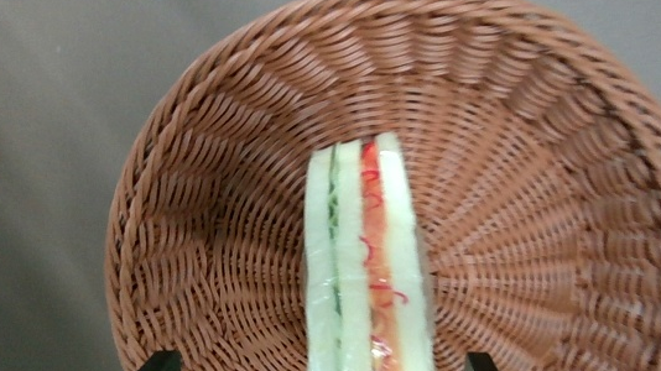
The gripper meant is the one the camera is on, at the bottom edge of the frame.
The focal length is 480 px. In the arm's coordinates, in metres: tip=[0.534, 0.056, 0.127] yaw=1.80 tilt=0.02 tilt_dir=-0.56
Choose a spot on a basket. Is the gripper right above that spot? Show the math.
Basket: at (212, 224)
Spot straight below the gripper: (332, 323)
Gap right in the image ≈ -0.073 m
Gap up in the image ≈ 0.022 m
Image right, in the arm's axes = (cos(yaw), sin(yaw)) = (cos(1.80), sin(1.80)) = (-0.227, 0.974)
Image up, in the arm's axes = (-sin(yaw), cos(yaw)) = (-0.974, -0.227)
Move = gap right × image right + gap up × image up = -0.073 × (-0.227, 0.974) + 0.022 × (-0.974, -0.227) = (-0.005, -0.076) m
Goal = tip + move = (0.534, 0.056) + (-0.005, -0.076) = (0.529, -0.020) m
Length of the move = √((-0.005)² + (-0.076)²) = 0.076 m
Lined up (within 0.02 m)? 0.076 ≥ 0.02, so no
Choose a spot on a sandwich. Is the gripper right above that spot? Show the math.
Sandwich: at (371, 298)
Spot straight below the gripper: (332, 323)
Gap right in the image ≈ 0.016 m
Gap up in the image ≈ 0.009 m
Image right, in the arm's axes = (cos(yaw), sin(yaw)) = (cos(1.80), sin(1.80)) = (-0.227, 0.974)
Image up, in the arm's axes = (-sin(yaw), cos(yaw)) = (-0.974, -0.227)
Move = gap right × image right + gap up × image up = 0.016 × (-0.227, 0.974) + 0.009 × (-0.974, -0.227) = (-0.012, 0.014) m
Goal = tip + move = (0.534, 0.056) + (-0.012, 0.014) = (0.522, 0.070) m
Length of the move = √((-0.012)² + 0.014²) = 0.018 m
Lined up (within 0.02 m)? 0.018 < 0.02, so yes
